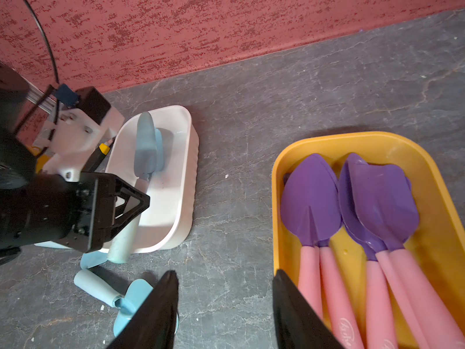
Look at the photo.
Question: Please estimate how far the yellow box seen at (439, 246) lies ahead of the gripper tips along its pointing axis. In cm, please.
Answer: 8.1 centimeters.

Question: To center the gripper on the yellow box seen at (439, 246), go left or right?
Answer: Right.

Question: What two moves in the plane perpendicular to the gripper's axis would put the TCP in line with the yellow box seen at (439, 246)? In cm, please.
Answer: Right 21.4 centimeters / down 6.1 centimeters.

